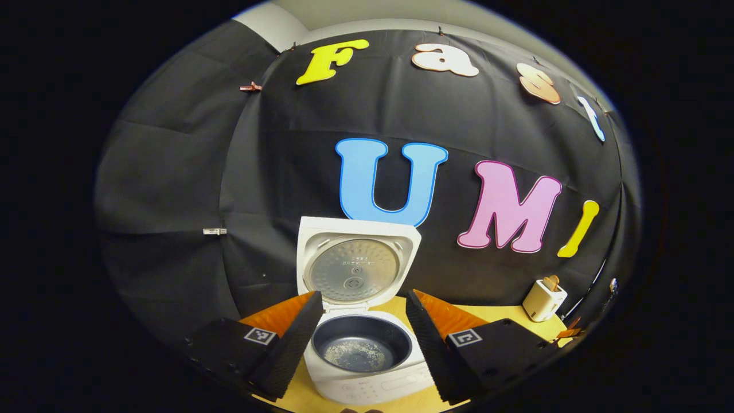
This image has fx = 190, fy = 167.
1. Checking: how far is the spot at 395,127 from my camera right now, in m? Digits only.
0.488
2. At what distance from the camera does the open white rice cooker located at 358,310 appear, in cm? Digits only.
39.3
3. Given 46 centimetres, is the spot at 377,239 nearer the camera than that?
yes
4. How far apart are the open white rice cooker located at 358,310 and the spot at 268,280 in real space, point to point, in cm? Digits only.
56.5
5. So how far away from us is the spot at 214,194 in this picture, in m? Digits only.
0.534
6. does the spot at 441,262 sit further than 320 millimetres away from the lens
yes
